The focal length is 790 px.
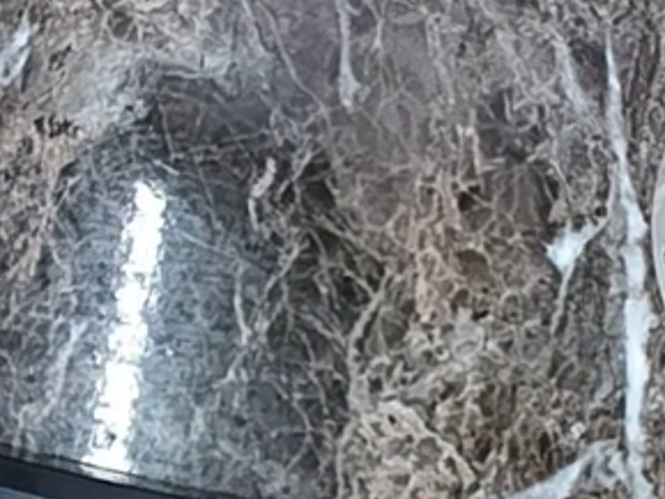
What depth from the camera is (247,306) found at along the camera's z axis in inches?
5.90

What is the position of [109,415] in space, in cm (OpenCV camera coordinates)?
(-4.3, 3.2, 14.7)

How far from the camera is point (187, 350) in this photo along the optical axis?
0.149 metres

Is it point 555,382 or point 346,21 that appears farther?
point 346,21

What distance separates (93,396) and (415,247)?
0.227ft

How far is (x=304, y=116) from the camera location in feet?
0.524

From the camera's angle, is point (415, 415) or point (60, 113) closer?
point (415, 415)

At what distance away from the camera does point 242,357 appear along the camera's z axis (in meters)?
0.147

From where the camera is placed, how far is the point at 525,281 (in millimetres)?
147

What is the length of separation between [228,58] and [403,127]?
0.041 meters

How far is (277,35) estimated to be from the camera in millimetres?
166

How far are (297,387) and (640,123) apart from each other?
3.45 inches

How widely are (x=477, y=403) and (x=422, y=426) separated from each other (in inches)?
0.43

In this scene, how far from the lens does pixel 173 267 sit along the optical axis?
15.3 cm

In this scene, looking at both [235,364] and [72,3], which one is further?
[72,3]

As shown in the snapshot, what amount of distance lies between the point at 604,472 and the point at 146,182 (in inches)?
4.19

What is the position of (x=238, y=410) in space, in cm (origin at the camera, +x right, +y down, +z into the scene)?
(-1.8, 3.0, 14.5)

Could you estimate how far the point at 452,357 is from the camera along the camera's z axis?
144mm

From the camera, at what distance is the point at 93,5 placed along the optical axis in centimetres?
17.2

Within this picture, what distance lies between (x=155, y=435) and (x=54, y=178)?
5.9 cm

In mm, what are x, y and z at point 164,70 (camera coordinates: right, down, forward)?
(-36, -39, 166)
